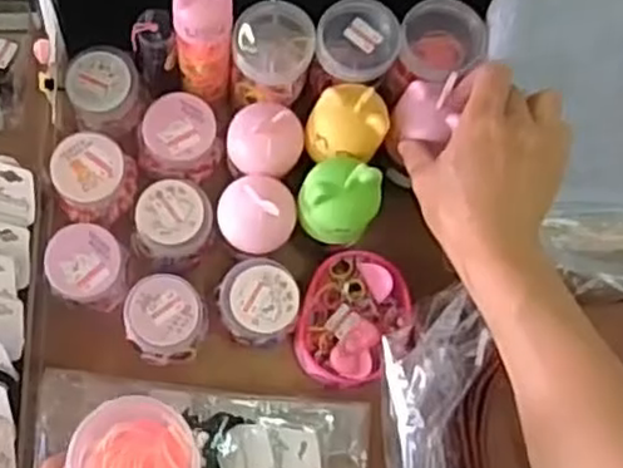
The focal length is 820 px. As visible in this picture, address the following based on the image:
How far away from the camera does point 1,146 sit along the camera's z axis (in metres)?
0.621

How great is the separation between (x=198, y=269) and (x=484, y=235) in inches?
8.65

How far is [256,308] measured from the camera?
21.92 inches

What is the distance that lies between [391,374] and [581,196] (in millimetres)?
169

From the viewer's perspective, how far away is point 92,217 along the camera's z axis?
58.6cm

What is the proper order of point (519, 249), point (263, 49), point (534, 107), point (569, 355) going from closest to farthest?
1. point (569, 355)
2. point (519, 249)
3. point (534, 107)
4. point (263, 49)

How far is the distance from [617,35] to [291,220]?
9.67 inches

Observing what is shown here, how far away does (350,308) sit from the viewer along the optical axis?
23.55 inches

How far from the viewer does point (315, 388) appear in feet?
1.985

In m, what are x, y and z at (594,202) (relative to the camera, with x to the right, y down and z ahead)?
(0.181, -0.020, 0.572)

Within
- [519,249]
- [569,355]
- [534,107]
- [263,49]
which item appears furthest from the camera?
[263,49]

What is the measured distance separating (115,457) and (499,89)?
31.5cm

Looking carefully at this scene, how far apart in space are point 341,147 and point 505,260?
5.68 inches

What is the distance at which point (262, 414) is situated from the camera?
0.553 m

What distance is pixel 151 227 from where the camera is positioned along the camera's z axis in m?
0.559

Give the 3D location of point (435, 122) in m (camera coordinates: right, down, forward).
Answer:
(0.078, -0.072, 0.556)

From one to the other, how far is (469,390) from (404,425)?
0.051m

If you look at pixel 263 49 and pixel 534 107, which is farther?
pixel 263 49

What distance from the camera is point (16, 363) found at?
541 mm

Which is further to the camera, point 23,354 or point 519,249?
point 23,354

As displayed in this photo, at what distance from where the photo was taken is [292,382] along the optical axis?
60.9 cm

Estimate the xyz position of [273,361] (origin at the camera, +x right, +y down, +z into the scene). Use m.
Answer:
(-0.029, 0.095, 0.608)
